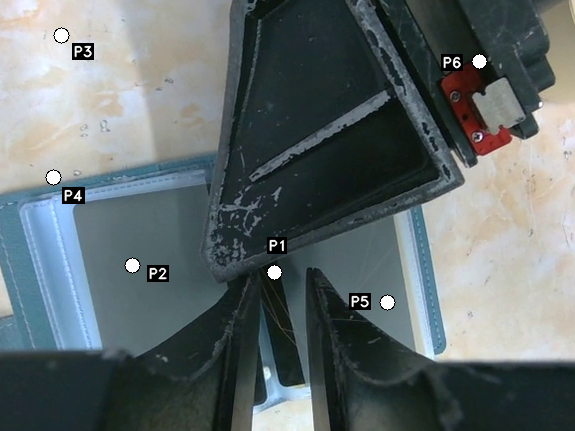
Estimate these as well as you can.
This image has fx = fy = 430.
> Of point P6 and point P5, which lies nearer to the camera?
point P6
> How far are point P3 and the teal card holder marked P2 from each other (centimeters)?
8cm
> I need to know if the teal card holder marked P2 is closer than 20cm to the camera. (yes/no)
yes
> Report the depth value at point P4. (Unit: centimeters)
15cm
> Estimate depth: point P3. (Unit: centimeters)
15cm
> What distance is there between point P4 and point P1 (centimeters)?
8cm
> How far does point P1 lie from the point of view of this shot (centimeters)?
16cm
